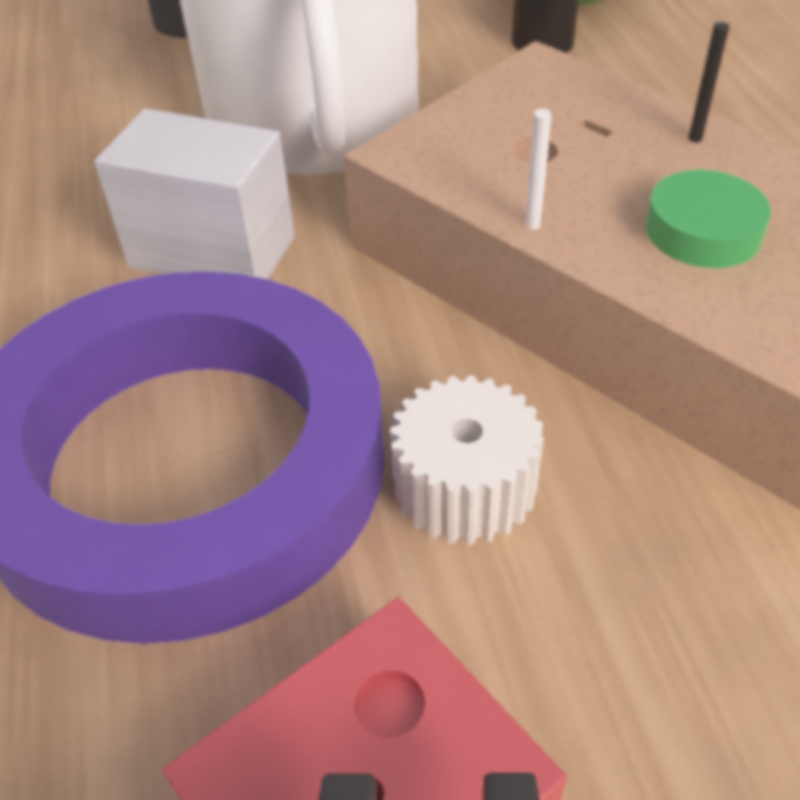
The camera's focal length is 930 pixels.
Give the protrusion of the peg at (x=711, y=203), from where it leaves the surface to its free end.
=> 10 millimetres
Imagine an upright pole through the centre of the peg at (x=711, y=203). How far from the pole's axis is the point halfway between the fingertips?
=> 188 millimetres
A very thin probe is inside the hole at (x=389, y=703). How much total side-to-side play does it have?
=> 15 millimetres
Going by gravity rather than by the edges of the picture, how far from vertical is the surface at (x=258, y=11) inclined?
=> 0 deg
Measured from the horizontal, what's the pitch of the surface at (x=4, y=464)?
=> 0 deg
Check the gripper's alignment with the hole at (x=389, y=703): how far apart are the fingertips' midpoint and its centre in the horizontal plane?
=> 28 millimetres
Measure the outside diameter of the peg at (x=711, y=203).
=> 35 millimetres
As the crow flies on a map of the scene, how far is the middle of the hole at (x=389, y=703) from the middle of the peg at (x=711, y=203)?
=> 169 millimetres
